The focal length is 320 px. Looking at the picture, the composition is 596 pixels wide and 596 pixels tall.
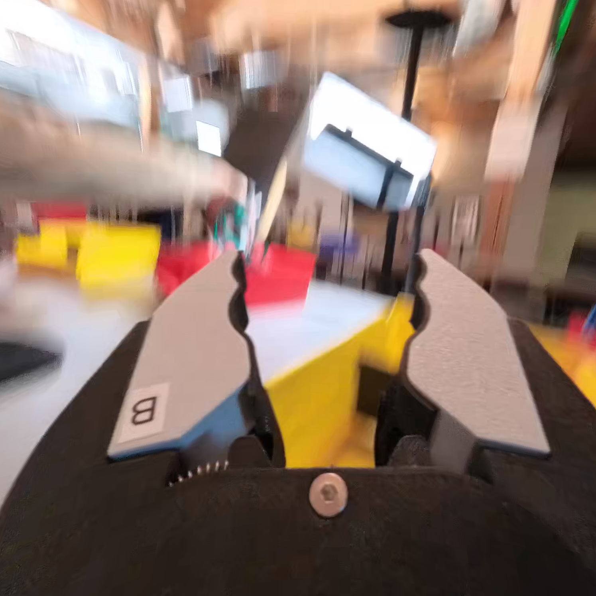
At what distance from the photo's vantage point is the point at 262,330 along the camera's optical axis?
1.846 ft

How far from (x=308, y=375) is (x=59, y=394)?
0.277 m

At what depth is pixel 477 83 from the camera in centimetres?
406.7

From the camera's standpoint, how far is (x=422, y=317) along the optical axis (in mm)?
90

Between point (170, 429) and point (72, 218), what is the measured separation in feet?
5.334

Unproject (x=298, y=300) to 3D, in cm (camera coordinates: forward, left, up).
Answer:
(74.1, -0.7, -0.4)

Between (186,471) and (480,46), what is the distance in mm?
4969

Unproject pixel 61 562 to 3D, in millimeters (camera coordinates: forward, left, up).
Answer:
(53, 33, -37)

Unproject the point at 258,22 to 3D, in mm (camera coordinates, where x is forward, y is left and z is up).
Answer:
(3570, 434, 3209)

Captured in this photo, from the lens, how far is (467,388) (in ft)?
0.223

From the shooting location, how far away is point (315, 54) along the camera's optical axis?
10.988 feet

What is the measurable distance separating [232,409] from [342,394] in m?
0.228

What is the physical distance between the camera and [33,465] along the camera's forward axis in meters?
0.065

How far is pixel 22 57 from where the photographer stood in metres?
4.204

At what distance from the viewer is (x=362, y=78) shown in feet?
14.780

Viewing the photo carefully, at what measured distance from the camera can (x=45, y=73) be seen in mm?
4379
